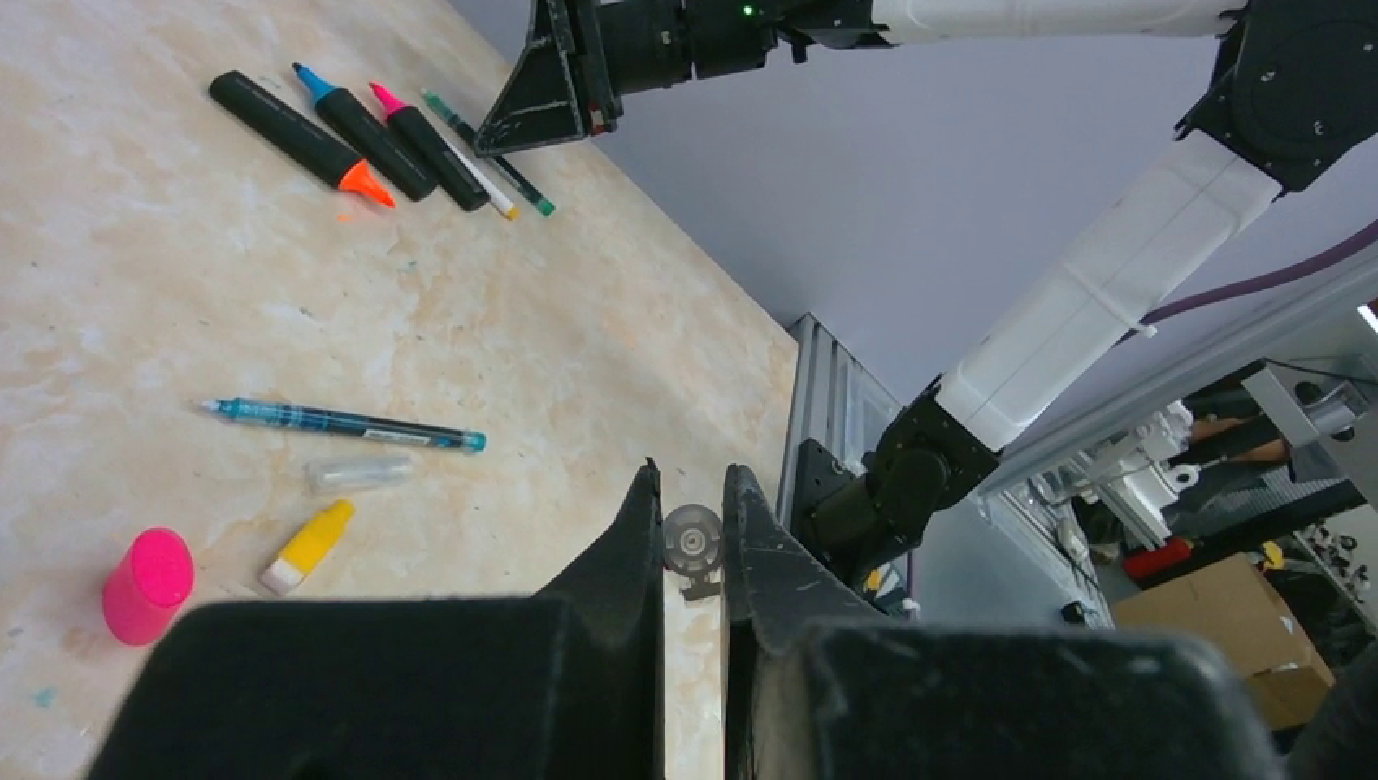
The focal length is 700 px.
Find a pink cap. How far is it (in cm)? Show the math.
Position in the image: (150, 580)
Edge pixels: (114, 636), (181, 538)
Span in the image = √((181 - 114)² + (636 - 538)²) = 119 px
Actual span ≈ 3.6 cm
Distance = focal length · actual span / span in the image = 700 · 3.6 / 119 = 21.2 cm
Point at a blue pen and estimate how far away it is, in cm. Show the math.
Position in the image: (260, 413)
Edge pixels: (200, 405), (485, 442)
Span in the image = √((485 - 200)² + (442 - 405)²) = 287 px
Actual span ≈ 11.9 cm
Distance = focal length · actual span / span in the image = 700 · 11.9 / 287 = 29.0 cm
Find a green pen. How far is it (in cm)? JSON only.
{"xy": [437, 106], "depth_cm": 49.2}
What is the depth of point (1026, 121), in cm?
62.6
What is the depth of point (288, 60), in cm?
41.4
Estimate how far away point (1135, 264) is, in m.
0.372
